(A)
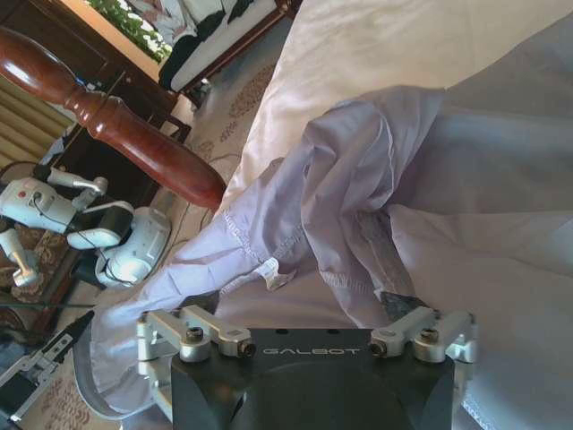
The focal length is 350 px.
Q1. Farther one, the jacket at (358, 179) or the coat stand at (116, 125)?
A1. coat stand

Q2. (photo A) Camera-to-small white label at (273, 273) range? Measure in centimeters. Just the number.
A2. 32.1

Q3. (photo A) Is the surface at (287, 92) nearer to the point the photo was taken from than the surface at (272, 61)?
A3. yes

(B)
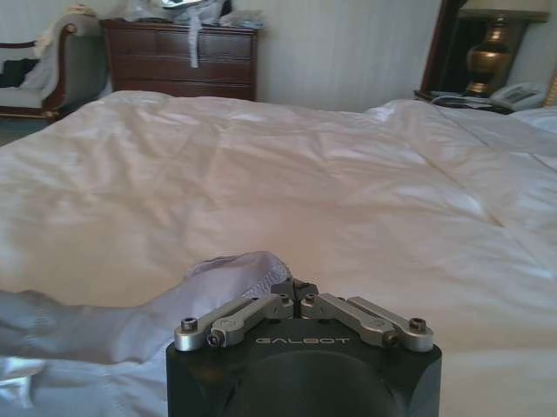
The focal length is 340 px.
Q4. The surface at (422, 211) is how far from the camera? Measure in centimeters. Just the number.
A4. 60.4

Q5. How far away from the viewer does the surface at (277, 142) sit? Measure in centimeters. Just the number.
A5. 94.9

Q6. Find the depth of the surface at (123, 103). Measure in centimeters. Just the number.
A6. 120.5

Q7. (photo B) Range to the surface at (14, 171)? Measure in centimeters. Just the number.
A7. 65.4

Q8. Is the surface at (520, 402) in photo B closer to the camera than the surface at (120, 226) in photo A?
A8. yes

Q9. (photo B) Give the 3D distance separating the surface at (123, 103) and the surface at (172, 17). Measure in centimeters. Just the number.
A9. 175.6

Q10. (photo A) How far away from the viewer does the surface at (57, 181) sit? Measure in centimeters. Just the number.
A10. 233.0

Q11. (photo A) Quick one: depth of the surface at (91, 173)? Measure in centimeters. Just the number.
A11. 276.4

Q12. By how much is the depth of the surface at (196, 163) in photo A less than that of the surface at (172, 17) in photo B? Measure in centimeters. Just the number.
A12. 180.9

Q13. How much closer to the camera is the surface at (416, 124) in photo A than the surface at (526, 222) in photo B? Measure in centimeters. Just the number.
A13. 30.1

